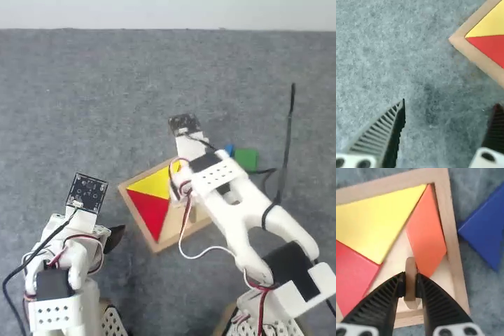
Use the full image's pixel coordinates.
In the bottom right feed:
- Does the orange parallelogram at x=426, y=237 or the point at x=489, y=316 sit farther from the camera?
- The point at x=489, y=316
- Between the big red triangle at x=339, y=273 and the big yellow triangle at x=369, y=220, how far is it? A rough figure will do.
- About 5 cm
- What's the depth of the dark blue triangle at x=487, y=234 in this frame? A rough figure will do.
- About 12 cm
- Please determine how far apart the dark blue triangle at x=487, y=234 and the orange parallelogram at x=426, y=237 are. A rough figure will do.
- About 4 cm
